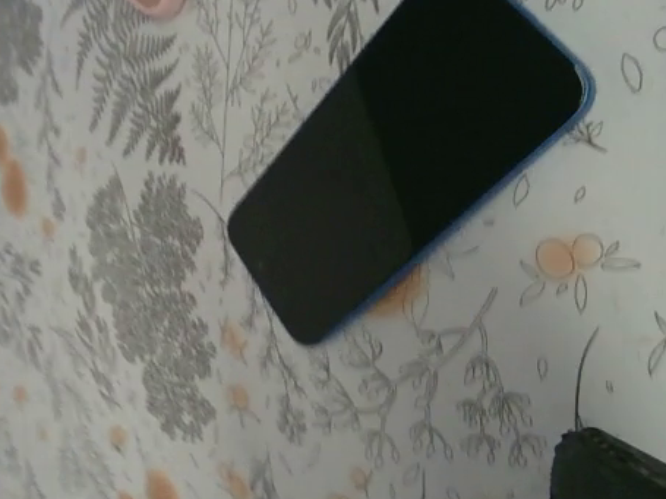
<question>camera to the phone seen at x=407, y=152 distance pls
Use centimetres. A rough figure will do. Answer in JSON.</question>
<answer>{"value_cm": 23}</answer>
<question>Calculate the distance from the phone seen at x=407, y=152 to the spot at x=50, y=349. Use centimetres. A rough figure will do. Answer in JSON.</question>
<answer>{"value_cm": 30}</answer>
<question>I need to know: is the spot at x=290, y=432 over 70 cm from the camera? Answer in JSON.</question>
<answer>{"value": false}</answer>
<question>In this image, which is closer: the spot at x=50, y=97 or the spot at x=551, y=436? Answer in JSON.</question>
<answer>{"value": "spot at x=551, y=436"}</answer>
